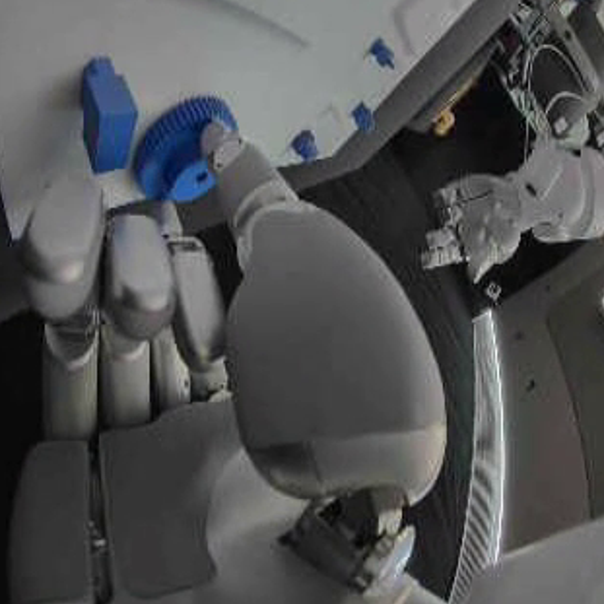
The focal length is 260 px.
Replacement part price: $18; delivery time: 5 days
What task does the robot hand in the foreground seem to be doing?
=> It seems to be picking up or handling a blue gear-like part.
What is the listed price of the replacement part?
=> $18
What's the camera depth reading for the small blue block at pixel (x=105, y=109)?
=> 4.8 cm
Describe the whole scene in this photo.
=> A grey robotic hand reaches over a pale surface and touches a blue, gear-like part. A blue block and a few smaller blue pieces also sit on the surface. Another robotic hand is visible on the right against a dark floor.
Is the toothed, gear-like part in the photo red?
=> No, it's blue.
